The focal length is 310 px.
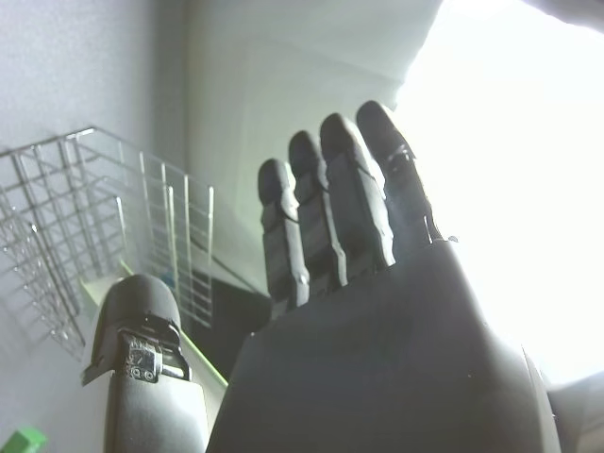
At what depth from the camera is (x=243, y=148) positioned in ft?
1.438

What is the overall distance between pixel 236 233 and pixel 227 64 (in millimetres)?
258

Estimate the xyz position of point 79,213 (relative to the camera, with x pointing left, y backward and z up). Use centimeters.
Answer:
(25.9, -32.8, 2.3)

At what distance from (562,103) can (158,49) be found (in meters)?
0.454

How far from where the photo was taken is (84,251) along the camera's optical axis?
352 millimetres

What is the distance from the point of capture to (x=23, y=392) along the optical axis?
14.26 inches

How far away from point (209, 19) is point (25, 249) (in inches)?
12.42

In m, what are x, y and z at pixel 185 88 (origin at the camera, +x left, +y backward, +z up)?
(0.172, -0.391, 0.188)

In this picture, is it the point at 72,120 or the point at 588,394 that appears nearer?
the point at 72,120

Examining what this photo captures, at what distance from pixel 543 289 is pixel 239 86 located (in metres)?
0.548

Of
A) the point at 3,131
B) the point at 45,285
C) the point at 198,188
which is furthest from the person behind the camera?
the point at 198,188

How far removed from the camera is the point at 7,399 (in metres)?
0.346

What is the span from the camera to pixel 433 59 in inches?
13.51

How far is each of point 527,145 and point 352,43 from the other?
24.4cm

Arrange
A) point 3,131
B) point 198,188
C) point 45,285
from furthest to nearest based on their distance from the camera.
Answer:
point 198,188 → point 45,285 → point 3,131

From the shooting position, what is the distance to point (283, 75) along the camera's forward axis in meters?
0.377

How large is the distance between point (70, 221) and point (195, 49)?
0.246 metres

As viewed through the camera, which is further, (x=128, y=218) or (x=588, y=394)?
(x=588, y=394)

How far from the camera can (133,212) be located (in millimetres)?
394

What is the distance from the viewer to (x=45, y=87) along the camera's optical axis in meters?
0.251

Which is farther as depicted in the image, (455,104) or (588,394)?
(588,394)

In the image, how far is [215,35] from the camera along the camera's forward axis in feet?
1.186

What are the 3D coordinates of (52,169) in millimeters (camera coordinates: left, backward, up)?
(253, -285, 62)
